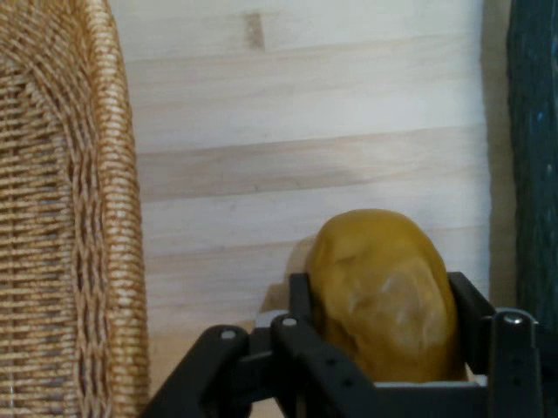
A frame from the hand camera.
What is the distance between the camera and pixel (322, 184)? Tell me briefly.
24.3 centimeters or so.

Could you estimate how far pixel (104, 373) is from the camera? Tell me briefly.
Looks like 21.4 centimeters.

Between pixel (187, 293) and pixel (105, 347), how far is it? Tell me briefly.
roughly 3.9 centimeters

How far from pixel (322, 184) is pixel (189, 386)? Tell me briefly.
Roughly 14.7 centimeters.

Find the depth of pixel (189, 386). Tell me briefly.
About 11.0 centimeters from the camera.

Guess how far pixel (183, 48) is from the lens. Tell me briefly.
Close to 26.4 centimeters.

